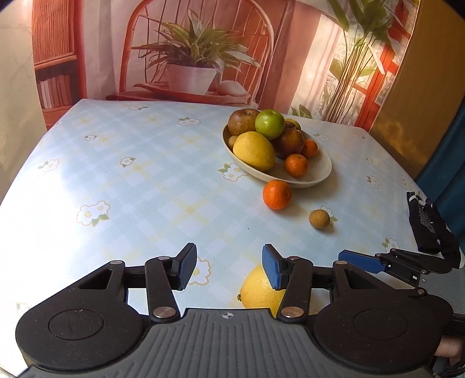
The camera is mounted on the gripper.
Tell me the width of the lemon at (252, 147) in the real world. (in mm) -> 62 millimetres
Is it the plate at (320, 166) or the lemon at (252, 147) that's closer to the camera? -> the lemon
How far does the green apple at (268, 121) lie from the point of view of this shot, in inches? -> 11.7 inches
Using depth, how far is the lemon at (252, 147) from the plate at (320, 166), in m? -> 0.148 metres
